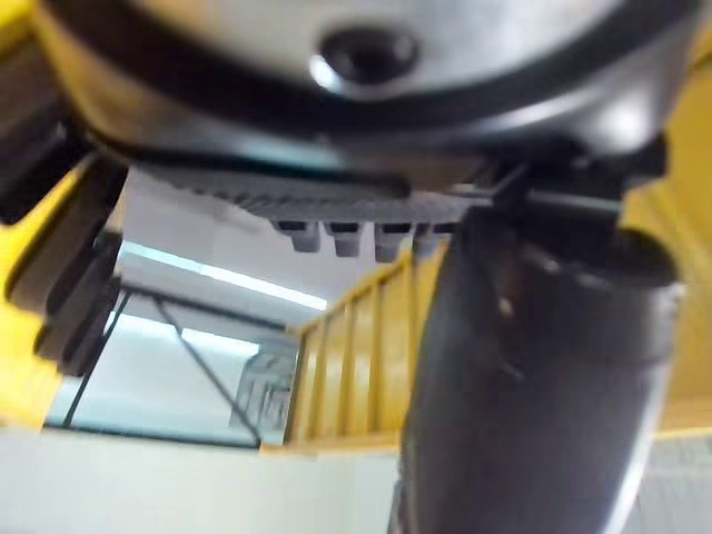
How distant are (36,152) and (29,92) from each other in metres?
0.019

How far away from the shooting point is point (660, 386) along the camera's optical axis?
49mm

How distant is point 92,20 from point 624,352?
82 mm

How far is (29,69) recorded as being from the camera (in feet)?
0.282

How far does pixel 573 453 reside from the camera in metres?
0.052

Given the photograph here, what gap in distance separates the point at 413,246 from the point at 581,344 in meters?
0.082

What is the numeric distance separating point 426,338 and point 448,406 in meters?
0.013

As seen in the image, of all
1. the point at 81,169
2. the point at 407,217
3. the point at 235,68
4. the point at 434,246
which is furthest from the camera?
the point at 81,169

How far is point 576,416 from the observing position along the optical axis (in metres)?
0.051

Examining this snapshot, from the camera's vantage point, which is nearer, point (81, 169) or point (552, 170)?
point (552, 170)

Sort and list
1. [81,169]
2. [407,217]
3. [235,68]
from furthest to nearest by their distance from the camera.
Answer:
[81,169] > [407,217] > [235,68]

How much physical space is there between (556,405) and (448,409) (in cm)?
1.7

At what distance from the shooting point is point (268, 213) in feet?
0.248

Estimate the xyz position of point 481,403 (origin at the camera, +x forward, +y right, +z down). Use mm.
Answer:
(56, 19, 20)

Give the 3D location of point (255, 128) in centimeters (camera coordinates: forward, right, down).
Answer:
(4.9, -1.7, -2.3)

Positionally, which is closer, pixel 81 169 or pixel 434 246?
pixel 434 246

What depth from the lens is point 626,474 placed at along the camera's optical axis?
0.050 metres

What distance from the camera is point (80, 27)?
1.53 inches

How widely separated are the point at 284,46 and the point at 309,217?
41 mm

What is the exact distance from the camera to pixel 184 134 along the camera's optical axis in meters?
0.050

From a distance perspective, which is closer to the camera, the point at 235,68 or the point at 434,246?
the point at 235,68

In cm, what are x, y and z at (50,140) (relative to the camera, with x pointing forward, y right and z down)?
(10.0, -9.8, -4.4)

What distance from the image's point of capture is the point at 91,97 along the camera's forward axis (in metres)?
0.046
